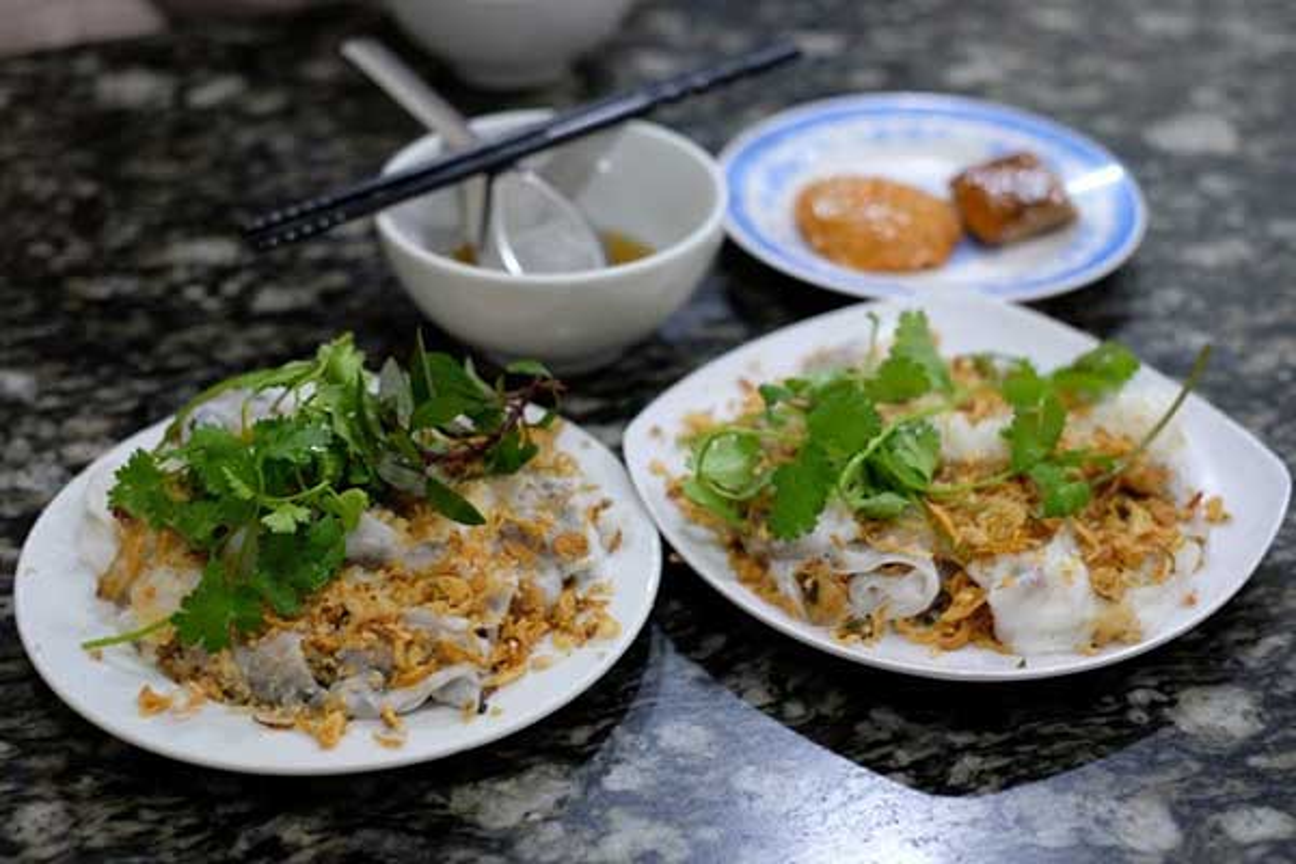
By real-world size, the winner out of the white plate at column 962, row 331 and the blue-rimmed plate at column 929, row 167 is the white plate.
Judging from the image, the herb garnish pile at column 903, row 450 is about 16 centimetres long.
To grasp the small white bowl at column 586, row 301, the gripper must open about 12 centimetres.
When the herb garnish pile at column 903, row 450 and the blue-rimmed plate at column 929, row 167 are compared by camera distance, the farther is the blue-rimmed plate.
